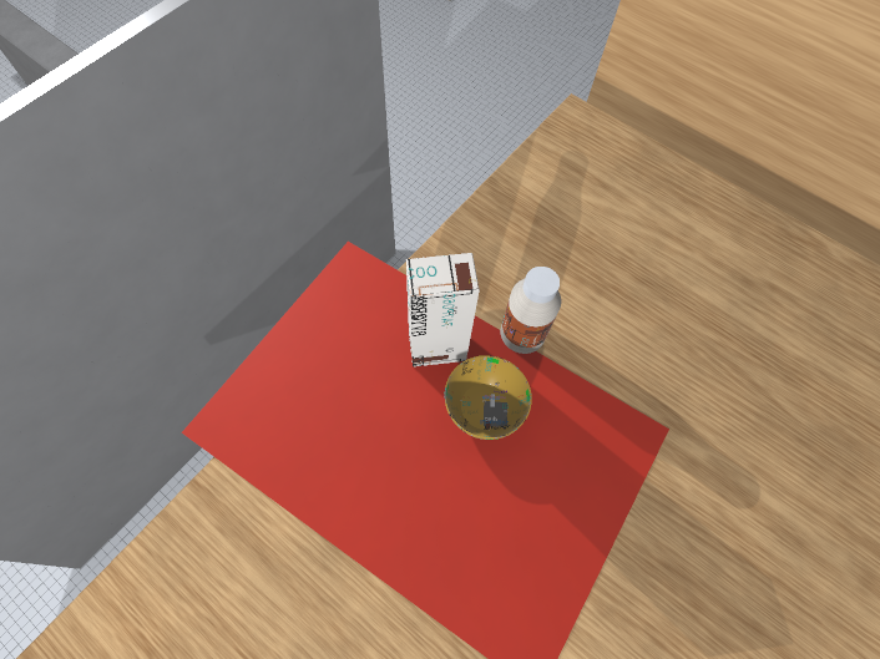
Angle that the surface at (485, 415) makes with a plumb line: 90 degrees
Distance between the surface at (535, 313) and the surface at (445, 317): 0.09 metres
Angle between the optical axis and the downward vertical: 25 degrees
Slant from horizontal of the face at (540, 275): 0 degrees
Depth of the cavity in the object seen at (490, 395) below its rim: 0.03 metres
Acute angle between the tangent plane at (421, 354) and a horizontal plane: 90 degrees
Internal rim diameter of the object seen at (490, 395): 0.08 metres
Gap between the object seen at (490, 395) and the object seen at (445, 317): 0.01 metres
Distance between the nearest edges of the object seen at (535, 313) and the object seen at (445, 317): 0.04 metres
